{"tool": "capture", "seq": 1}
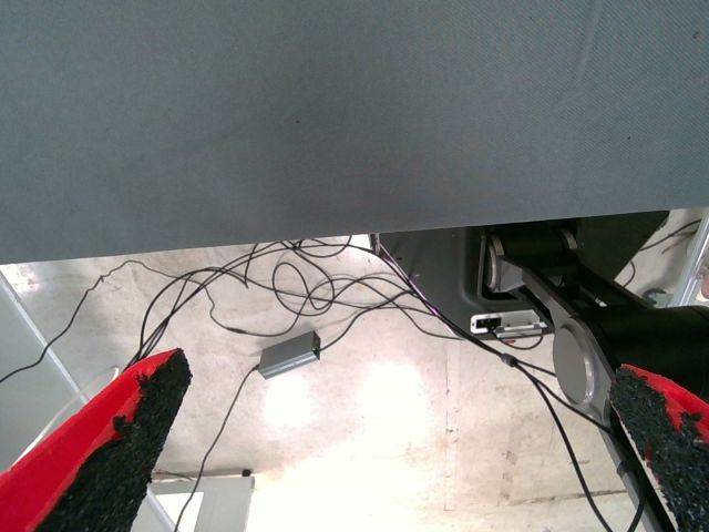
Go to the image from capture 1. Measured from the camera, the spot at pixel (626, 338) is 50.8 cm away.
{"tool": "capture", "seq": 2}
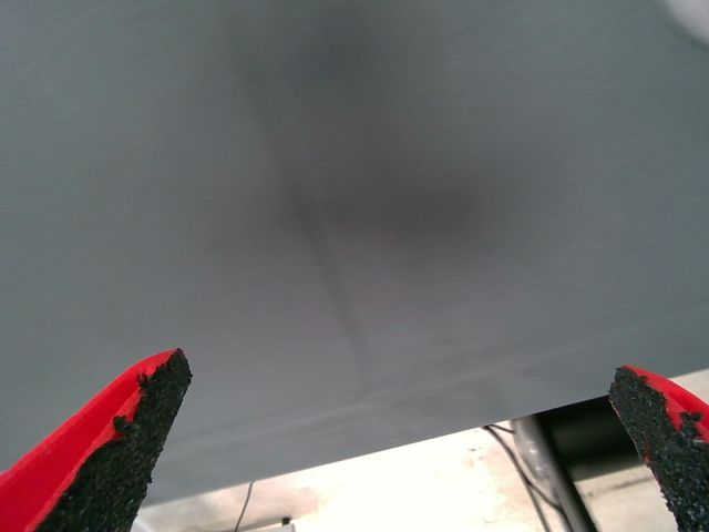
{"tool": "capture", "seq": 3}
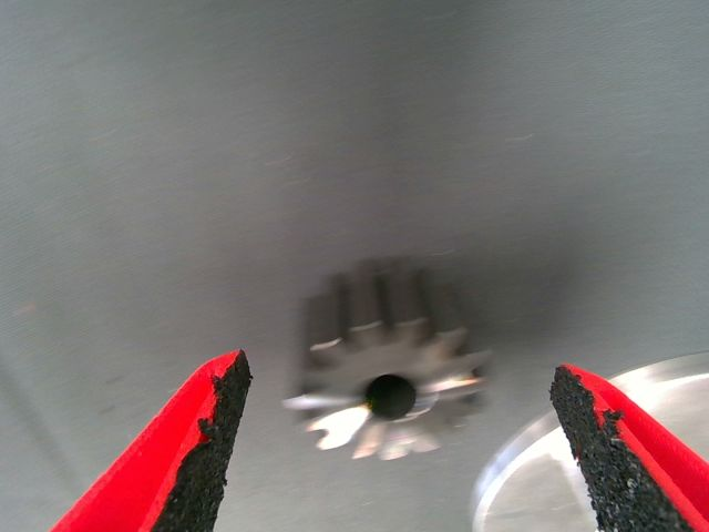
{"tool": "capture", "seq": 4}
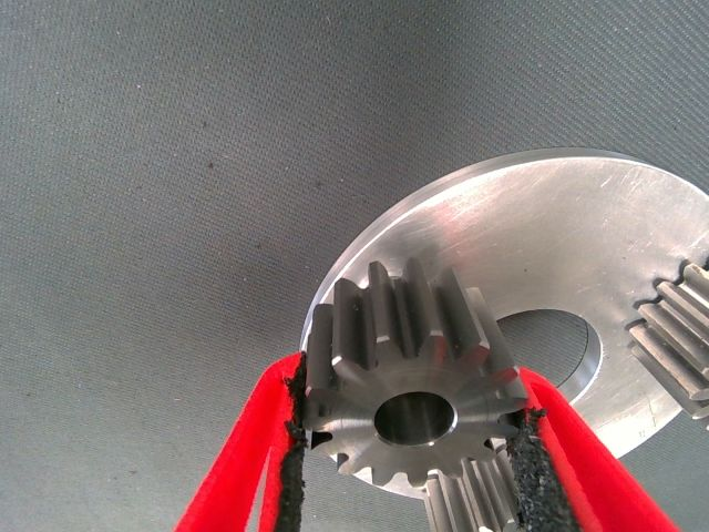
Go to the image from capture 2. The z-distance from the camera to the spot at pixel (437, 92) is 15.7 cm.
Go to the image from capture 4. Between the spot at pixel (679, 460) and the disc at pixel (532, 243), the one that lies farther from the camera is the spot at pixel (679, 460).
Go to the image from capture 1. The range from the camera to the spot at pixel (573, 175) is 21.7 cm.
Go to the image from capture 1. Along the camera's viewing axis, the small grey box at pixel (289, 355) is 149.1 cm out.
